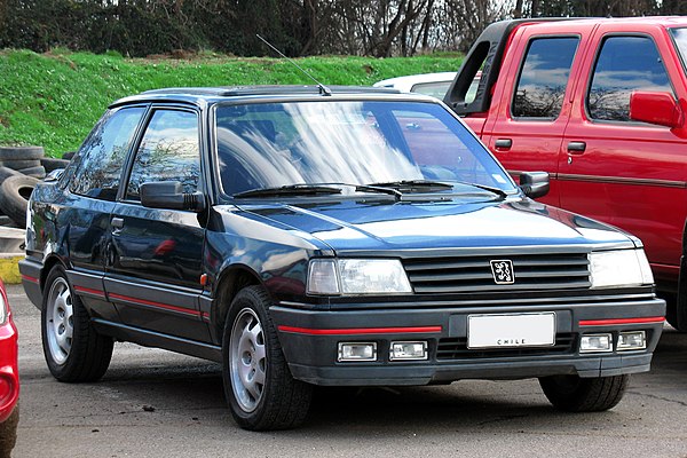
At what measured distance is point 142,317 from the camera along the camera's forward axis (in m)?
7.46

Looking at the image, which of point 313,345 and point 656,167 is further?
point 656,167

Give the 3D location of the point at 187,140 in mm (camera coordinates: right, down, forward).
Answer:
(-784, -445, 7449)

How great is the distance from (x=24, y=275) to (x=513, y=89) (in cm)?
323

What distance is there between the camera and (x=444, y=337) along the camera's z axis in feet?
19.8

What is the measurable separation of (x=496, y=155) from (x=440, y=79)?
835 centimetres

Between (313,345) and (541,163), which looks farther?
(541,163)

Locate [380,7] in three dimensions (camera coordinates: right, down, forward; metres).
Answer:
(0.99, -5.89, 39.50)

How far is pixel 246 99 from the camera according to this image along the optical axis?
292 inches

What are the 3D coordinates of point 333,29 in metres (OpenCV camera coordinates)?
(-0.26, -5.29, 39.34)

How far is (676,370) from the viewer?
841 centimetres

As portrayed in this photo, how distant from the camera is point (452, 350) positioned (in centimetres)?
609

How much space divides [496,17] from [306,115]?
108 ft

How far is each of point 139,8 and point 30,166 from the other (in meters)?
18.0

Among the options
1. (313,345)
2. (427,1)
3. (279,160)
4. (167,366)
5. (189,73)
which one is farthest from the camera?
(427,1)

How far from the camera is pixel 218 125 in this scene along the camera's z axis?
7266 mm

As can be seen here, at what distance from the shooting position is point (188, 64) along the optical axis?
32.2 metres

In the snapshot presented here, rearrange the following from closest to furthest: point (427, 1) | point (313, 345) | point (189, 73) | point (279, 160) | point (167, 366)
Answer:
point (313, 345), point (279, 160), point (167, 366), point (189, 73), point (427, 1)

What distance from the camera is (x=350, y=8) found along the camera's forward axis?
1547 inches

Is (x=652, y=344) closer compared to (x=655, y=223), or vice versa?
(x=652, y=344)

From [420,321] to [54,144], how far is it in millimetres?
20696

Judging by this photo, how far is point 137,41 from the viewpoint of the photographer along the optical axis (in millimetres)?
35531

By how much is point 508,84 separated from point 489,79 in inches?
10.3
